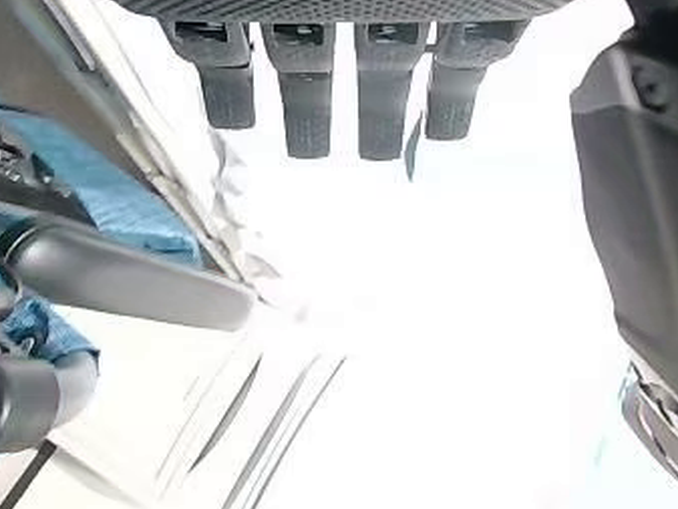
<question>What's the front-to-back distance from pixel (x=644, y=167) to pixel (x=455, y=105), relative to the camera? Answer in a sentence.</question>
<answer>Pixel (x=455, y=105) sits deeper in the scene than pixel (x=644, y=167), by 9.9 centimetres.</answer>
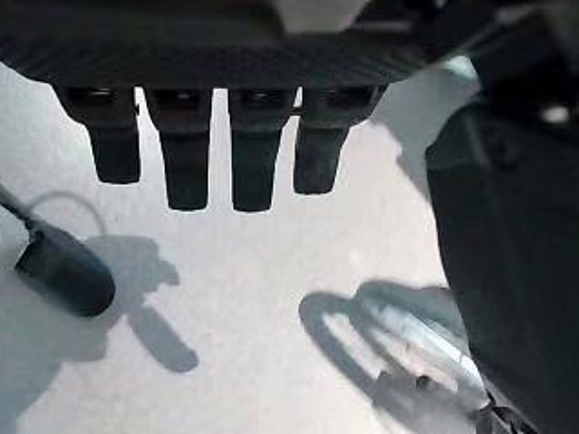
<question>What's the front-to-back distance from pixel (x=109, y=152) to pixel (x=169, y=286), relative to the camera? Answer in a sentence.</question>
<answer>Pixel (x=169, y=286) sits deeper in the scene than pixel (x=109, y=152), by 41.9 centimetres.</answer>
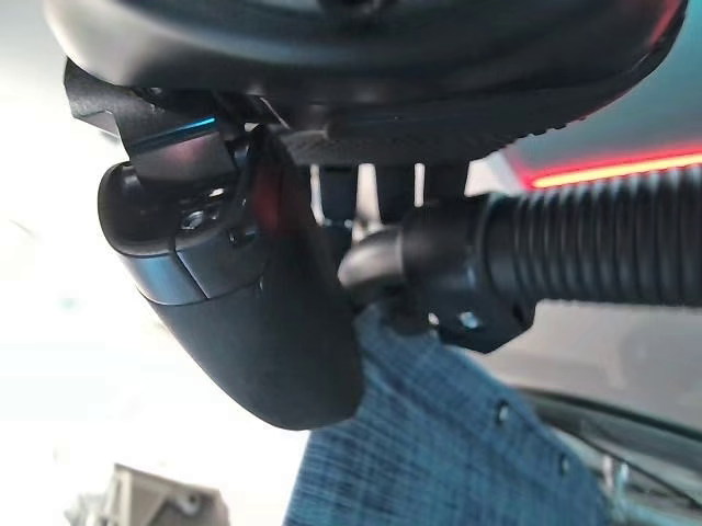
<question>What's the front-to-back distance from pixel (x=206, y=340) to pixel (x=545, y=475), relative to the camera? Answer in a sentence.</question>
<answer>Pixel (x=545, y=475) sits deeper in the scene than pixel (x=206, y=340), by 11.4 centimetres.</answer>
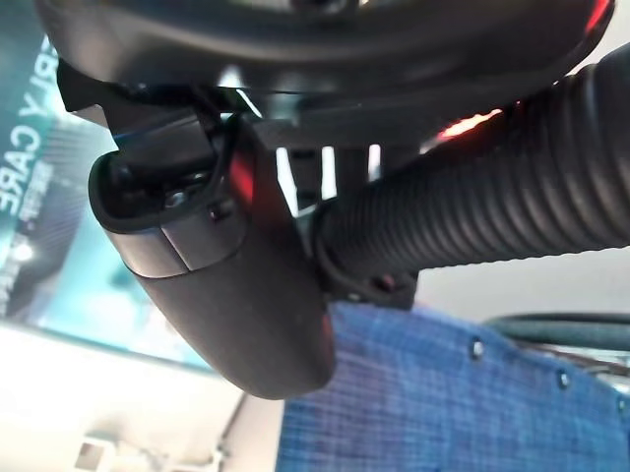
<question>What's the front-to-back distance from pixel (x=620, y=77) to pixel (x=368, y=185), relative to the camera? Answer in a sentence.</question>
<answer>Pixel (x=368, y=185) sits deeper in the scene than pixel (x=620, y=77), by 3.7 centimetres.</answer>
